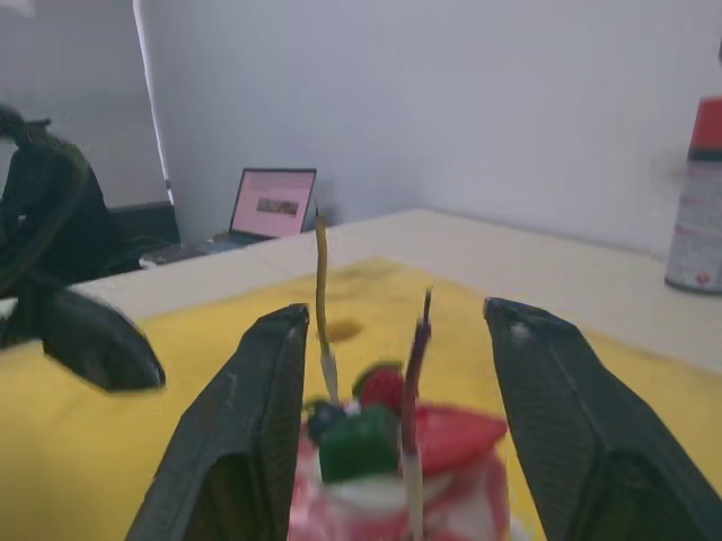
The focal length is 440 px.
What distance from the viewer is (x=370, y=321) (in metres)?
0.397

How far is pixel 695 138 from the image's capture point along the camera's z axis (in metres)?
0.432

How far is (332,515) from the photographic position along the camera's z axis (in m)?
0.121

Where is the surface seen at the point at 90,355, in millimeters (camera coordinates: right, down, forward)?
(-90, 29, 146)

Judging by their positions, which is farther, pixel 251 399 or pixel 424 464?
pixel 424 464

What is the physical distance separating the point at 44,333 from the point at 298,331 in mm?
122

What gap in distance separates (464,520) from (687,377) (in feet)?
0.859

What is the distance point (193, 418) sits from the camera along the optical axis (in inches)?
2.48

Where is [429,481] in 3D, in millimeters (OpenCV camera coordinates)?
(19, 60, 123)

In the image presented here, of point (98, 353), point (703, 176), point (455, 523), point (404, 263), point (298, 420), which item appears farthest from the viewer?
point (404, 263)

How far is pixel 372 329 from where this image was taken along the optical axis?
38.1 centimetres

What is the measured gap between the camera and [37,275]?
0.518ft

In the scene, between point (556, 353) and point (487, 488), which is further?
point (487, 488)

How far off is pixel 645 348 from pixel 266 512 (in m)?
0.379

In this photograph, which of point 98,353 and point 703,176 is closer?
point 98,353

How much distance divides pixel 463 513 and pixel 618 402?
7.7cm

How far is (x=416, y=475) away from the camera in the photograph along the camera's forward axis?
0.121 metres

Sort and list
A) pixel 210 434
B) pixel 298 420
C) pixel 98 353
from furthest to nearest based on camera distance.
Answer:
pixel 98 353 → pixel 298 420 → pixel 210 434

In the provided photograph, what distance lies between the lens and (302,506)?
126mm

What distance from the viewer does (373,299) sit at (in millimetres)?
449

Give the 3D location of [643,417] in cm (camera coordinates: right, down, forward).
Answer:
(3.9, 2.1, 6.0)

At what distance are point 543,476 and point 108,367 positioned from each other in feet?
0.443
